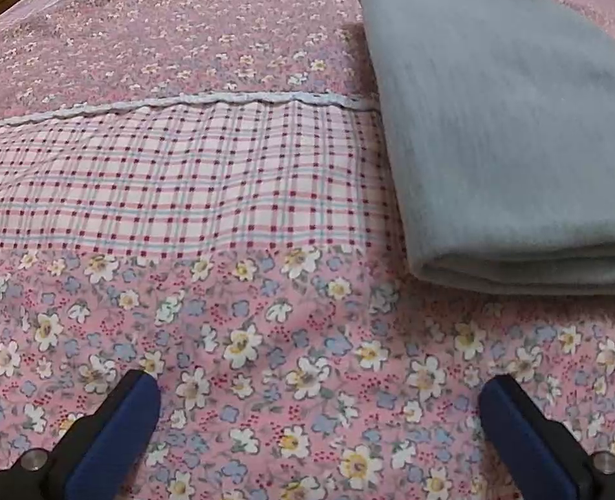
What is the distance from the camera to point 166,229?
0.161 meters

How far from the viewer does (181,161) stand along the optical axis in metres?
0.182

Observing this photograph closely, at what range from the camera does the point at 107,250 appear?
0.154 meters

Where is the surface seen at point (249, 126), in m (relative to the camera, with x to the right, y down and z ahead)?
(-0.030, -0.064, 0.197)

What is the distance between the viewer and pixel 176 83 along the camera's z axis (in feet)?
0.732

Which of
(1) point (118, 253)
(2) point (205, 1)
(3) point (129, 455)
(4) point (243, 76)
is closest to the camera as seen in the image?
(3) point (129, 455)

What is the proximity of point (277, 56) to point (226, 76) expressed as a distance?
39mm

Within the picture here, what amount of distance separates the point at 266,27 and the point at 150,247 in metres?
0.210

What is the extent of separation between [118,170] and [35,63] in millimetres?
211

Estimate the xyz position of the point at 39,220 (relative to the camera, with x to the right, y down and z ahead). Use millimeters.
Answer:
(-127, -15, 158)

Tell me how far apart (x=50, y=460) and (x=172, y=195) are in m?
0.125

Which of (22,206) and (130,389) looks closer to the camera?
(130,389)

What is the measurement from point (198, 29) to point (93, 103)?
0.113 metres

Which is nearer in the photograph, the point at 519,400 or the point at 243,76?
the point at 519,400

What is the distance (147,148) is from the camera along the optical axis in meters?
0.186

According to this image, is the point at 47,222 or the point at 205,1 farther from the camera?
the point at 205,1

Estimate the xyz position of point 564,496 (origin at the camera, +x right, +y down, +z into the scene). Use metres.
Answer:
(0.058, 0.055, 0.063)

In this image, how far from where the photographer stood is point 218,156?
0.604ft

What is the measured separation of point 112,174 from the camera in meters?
0.175

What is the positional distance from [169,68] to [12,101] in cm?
13.2

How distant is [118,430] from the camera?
3.68 inches

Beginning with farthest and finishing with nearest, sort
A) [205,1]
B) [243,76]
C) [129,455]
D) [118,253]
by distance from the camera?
[205,1]
[243,76]
[118,253]
[129,455]

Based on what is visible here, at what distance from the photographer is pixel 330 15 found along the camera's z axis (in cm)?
29.2
